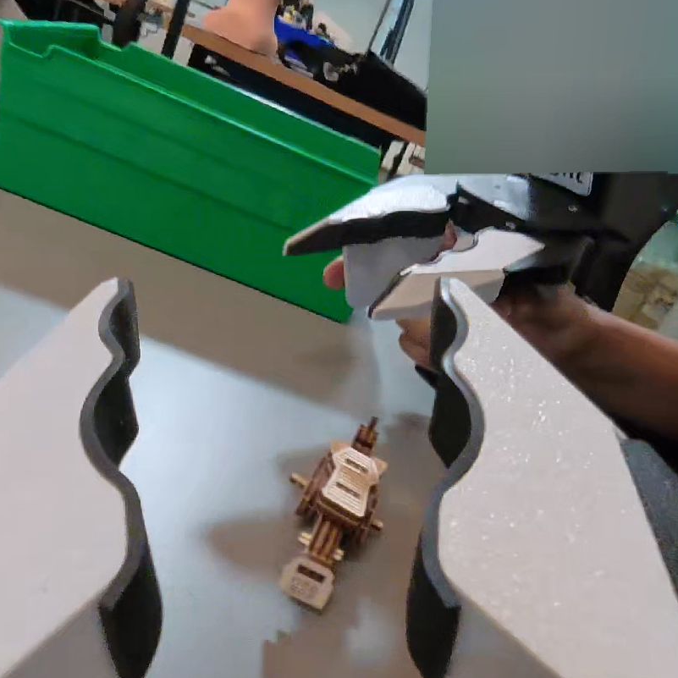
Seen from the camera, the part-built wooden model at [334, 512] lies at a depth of 22.4 cm.
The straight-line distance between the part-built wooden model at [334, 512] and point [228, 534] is 4.8 cm.
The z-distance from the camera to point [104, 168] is 44.0 cm.
